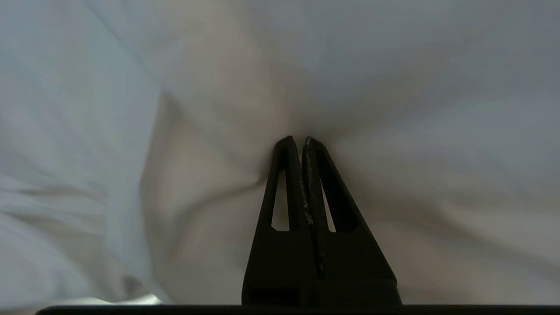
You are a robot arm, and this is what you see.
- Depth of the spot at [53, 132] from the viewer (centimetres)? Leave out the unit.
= 18.7
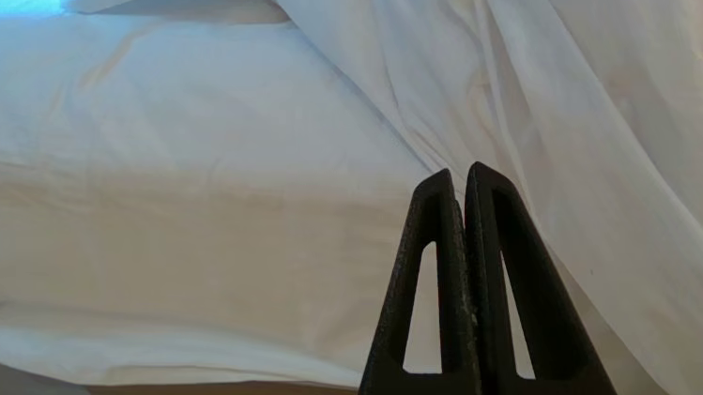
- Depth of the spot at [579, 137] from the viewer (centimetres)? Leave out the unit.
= 29.3
